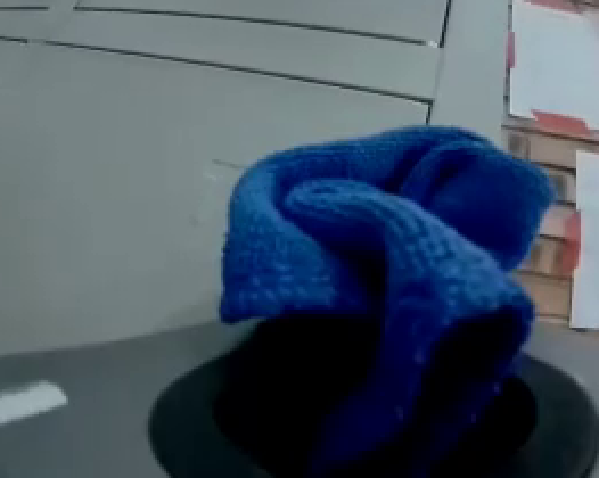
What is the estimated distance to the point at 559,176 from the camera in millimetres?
470

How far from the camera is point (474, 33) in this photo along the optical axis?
12.4cm

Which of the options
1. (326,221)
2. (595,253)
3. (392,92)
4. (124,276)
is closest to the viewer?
(326,221)

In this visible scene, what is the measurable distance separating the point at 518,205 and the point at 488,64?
8.4cm

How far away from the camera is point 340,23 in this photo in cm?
14.3

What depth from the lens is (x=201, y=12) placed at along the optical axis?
0.167 metres

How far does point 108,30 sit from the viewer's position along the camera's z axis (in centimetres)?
18.5

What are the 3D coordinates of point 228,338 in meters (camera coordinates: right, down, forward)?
(-0.017, 0.024, 0.089)

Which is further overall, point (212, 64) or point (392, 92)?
point (212, 64)

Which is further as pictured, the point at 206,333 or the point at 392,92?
the point at 392,92

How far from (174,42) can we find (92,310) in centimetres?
13.8

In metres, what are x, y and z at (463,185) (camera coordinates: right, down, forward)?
(0.044, -0.013, 0.087)

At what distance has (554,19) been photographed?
0.488 meters

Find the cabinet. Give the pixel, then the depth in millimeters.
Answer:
[183, 67], 162 millimeters

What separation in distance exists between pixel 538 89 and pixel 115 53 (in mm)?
652

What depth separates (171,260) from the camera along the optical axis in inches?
5.76

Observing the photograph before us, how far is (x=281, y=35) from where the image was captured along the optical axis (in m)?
0.150

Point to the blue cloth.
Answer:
(386, 258)
